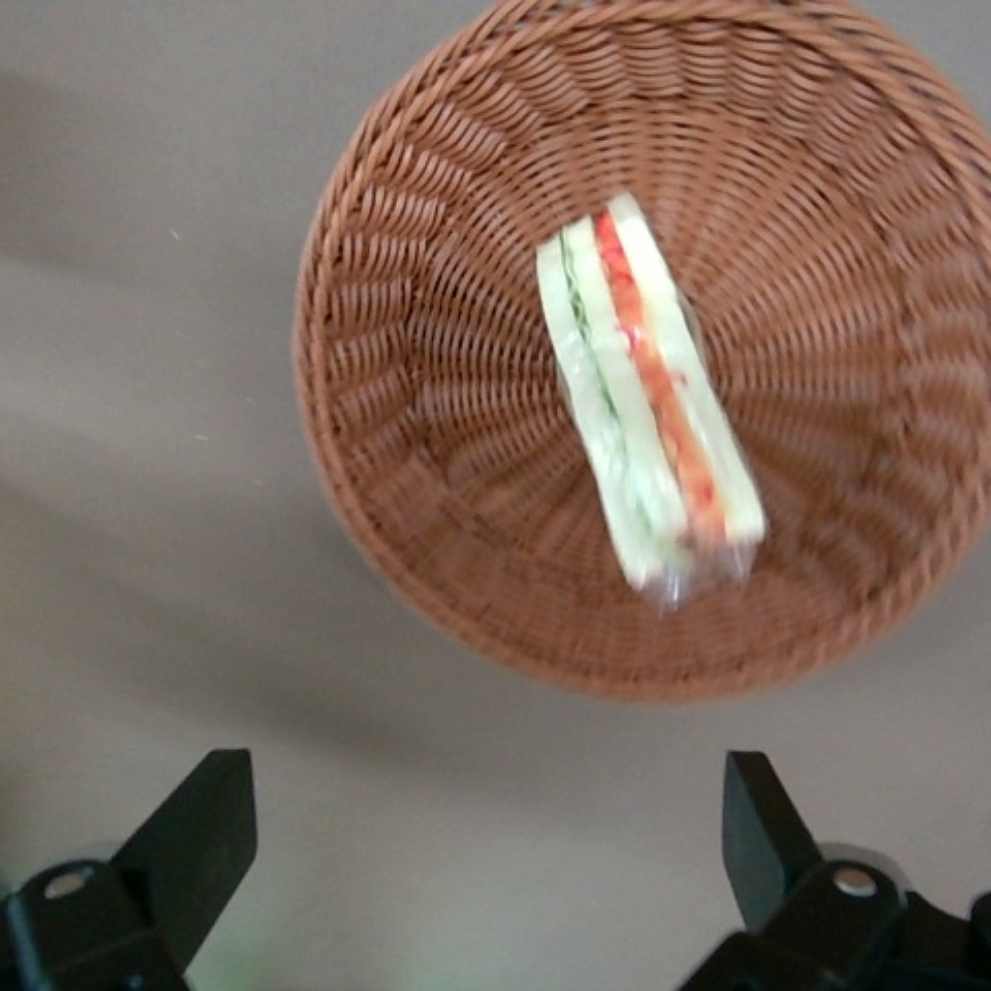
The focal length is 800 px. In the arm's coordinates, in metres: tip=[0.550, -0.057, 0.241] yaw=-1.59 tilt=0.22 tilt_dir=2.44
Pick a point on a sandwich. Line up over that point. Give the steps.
Sandwich: pixel (649, 405)
Going straight down, the gripper lands at: (593, 459)
Offset right in the picture ≈ 0.026 m
Offset up in the picture ≈ 0.043 m
Picture right, in the arm's axes = (cos(yaw), sin(yaw)) = (cos(-1.59), sin(-1.59)) = (-0.019, -1.000)
Picture up, in the arm's axes = (-sin(yaw), cos(yaw)) = (1.000, -0.019)
Move = offset right * picture right + offset up * picture up = 0.026 * (-0.019, -1.000) + 0.043 * (1.000, -0.019) = (0.043, -0.027) m
Target = tip + move = (0.550, -0.057) + (0.043, -0.027) = (0.593, -0.084) m
Distance to move = sqrt(0.043^2 + (-0.027)^2) = 0.051 m
Lined up to begin with (within 0.02 m)? 0.051 >= 0.02, so no
